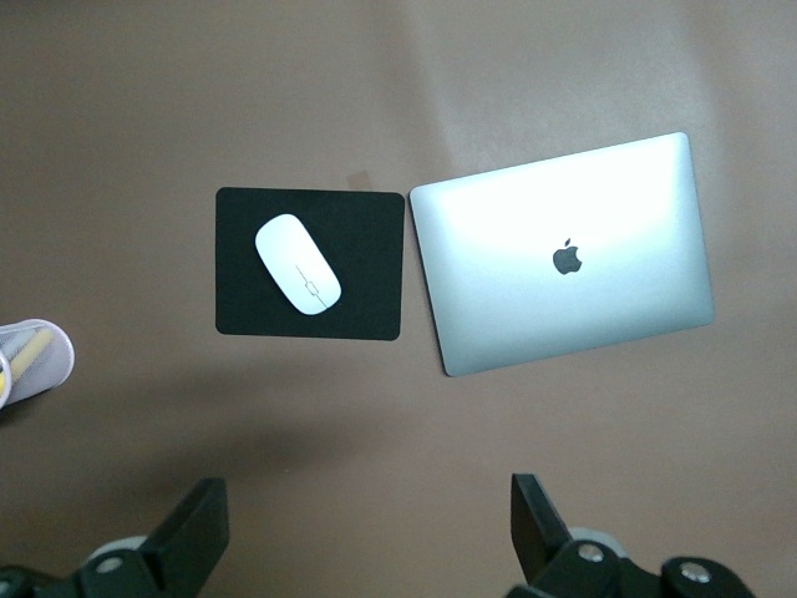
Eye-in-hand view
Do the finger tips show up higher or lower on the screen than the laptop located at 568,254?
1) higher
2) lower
2) lower
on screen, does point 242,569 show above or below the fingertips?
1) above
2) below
2) below
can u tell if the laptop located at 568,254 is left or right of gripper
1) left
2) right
2) right
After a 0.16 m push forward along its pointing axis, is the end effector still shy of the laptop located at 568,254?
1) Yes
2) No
1) Yes
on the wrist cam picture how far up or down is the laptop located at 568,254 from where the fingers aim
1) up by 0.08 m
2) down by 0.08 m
1) up by 0.08 m
